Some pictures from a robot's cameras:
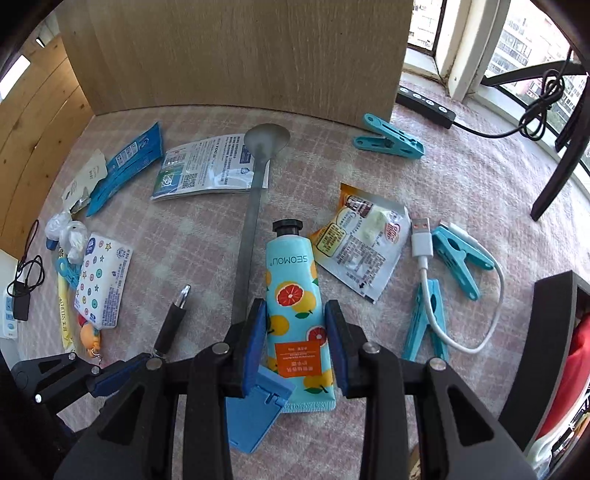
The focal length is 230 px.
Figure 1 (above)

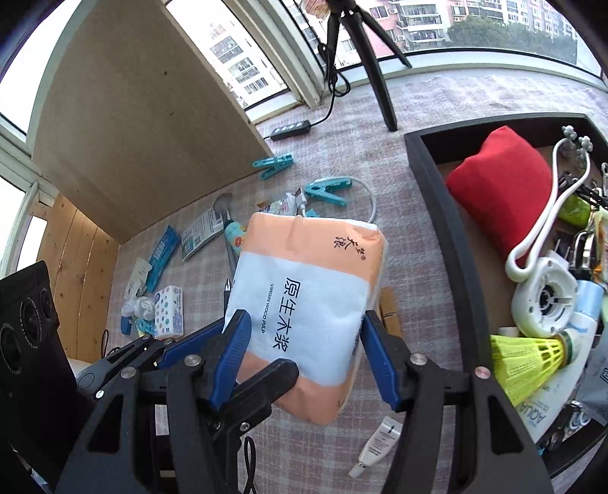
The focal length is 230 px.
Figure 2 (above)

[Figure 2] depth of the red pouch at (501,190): 130 mm
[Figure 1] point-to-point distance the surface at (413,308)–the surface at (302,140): 147 mm
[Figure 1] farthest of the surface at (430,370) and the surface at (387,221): the surface at (387,221)
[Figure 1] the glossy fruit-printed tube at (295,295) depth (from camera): 111 mm
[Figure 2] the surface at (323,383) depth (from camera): 103 mm
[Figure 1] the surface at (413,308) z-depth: 124 mm
